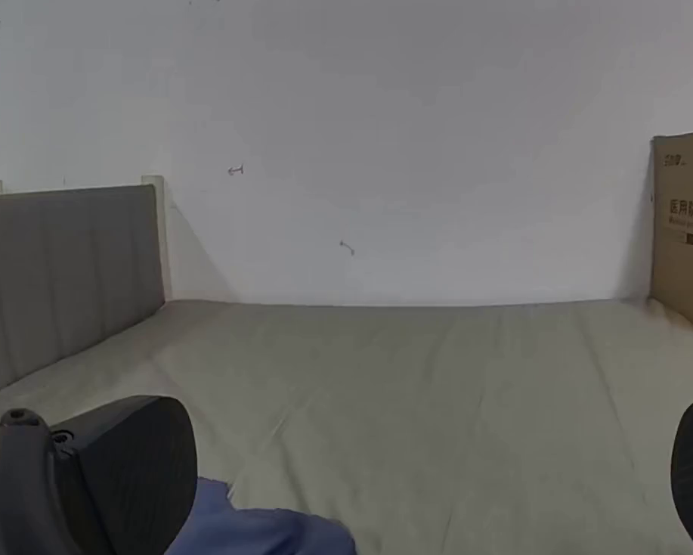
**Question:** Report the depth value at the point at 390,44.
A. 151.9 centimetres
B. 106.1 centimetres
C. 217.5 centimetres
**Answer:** B

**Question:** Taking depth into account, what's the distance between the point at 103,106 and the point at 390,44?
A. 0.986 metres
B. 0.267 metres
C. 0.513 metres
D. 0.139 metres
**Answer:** A

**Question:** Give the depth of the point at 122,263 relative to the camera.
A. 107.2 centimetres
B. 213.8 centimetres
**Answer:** A

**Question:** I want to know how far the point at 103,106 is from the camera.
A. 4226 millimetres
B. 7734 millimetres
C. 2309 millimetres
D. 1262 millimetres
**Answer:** D

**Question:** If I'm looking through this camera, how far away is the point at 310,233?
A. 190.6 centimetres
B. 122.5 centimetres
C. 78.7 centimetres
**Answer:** B

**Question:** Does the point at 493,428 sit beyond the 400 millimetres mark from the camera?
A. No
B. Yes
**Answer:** B

